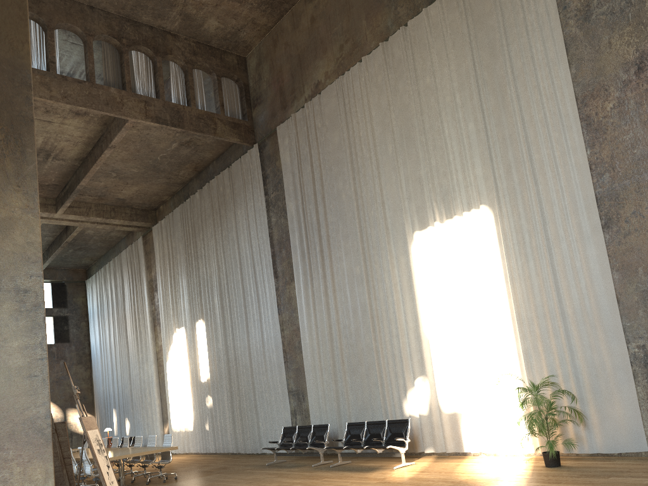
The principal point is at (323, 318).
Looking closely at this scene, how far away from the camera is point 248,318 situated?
16210 mm

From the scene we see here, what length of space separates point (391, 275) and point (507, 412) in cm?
369

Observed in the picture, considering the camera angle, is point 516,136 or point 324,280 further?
point 324,280

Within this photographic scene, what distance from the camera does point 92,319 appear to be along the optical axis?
27.4 meters

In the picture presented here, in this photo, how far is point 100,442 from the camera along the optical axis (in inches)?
227

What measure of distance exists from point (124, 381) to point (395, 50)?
18.1m

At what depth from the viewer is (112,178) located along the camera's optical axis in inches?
723

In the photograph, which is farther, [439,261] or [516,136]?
[439,261]

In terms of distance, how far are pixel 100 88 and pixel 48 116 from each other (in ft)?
6.34

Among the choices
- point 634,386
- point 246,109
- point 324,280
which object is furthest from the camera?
point 246,109

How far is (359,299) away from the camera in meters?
12.4

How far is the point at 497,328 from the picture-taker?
9767 mm

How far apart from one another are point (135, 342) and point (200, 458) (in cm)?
749

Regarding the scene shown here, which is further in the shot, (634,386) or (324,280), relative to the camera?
(324,280)

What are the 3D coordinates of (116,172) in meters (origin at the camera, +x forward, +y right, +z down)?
(17.93, -6.68, -4.70)

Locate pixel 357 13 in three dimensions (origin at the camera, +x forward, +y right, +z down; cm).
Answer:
(1267, 77, -694)

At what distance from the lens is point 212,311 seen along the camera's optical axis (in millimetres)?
17727

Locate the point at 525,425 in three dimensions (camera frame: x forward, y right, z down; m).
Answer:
(9.34, 3.39, 1.80)

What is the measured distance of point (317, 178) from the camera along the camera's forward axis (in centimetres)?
1353

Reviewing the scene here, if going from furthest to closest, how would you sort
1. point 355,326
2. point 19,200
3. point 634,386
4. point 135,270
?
1. point 135,270
2. point 355,326
3. point 634,386
4. point 19,200

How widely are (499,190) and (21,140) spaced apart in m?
7.41

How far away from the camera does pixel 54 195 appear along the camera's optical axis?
1908 cm

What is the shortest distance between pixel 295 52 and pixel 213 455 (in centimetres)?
1221
